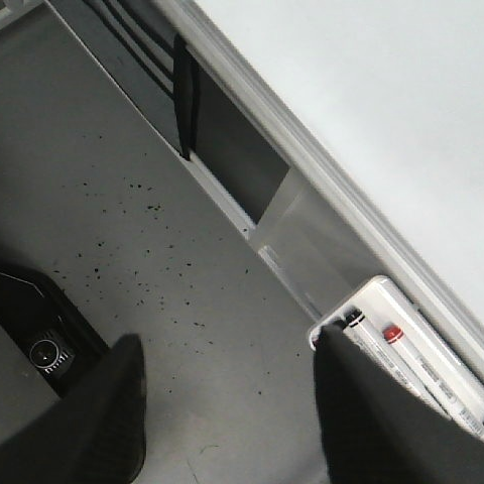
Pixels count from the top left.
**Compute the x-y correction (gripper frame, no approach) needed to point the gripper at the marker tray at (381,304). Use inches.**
right 4.9 in, down 5.0 in

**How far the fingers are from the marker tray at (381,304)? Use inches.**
12.4 in

